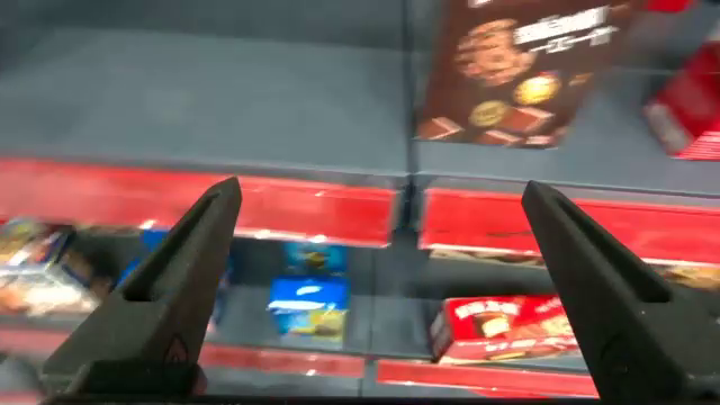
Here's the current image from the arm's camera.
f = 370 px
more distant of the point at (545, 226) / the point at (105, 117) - The point at (105, 117)
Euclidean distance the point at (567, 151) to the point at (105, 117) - 11.7 inches
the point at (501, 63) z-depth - 7.4 inches
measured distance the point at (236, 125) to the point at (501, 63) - 6.3 inches
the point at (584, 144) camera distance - 9.3 inches
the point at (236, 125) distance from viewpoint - 9.4 inches
